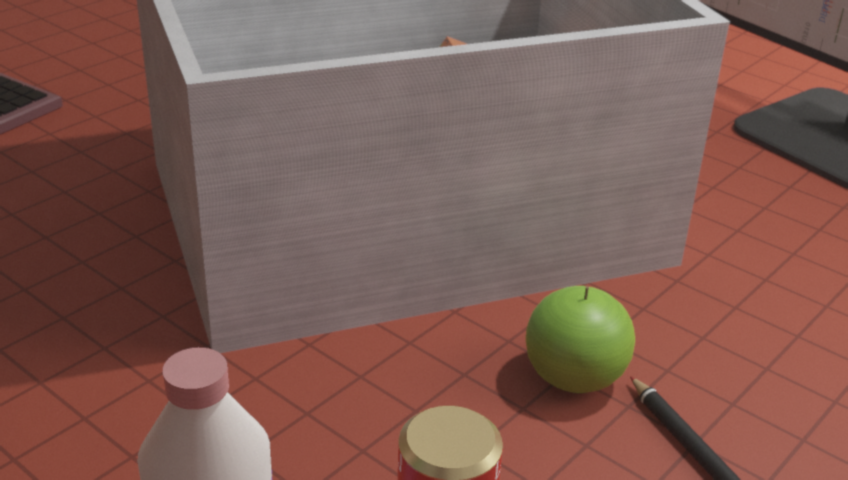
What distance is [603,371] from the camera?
742 millimetres

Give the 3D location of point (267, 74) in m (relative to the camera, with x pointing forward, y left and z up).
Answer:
(0.696, 0.101, 0.107)

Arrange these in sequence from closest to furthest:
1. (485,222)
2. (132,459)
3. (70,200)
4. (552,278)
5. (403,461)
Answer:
(403,461) → (132,459) → (485,222) → (552,278) → (70,200)

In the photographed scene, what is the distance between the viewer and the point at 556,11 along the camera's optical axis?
1040 millimetres

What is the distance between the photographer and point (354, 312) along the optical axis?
2.708 feet

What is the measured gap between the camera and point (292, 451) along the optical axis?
2.362ft

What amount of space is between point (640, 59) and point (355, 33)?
0.327m

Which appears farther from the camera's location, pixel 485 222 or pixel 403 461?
pixel 485 222

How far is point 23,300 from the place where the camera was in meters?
0.849

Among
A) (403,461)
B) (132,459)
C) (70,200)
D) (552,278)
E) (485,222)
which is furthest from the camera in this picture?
(70,200)

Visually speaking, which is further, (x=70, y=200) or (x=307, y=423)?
(x=70, y=200)

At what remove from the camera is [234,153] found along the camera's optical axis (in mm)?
718

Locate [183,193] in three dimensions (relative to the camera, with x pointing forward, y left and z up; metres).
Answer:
(0.818, 0.183, 0.035)

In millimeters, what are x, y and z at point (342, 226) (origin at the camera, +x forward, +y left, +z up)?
(779, 59, 10)

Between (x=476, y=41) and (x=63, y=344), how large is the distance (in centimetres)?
49.9

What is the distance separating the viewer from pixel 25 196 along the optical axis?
3.210 feet

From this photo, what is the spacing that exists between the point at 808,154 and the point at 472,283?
0.428 m

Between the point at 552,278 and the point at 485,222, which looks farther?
the point at 552,278

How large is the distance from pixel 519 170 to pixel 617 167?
0.279 ft

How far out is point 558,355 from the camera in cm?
74.1

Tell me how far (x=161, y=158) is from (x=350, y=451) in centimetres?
37.3

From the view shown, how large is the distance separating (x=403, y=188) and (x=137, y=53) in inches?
23.41

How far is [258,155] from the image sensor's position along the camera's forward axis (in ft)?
2.377
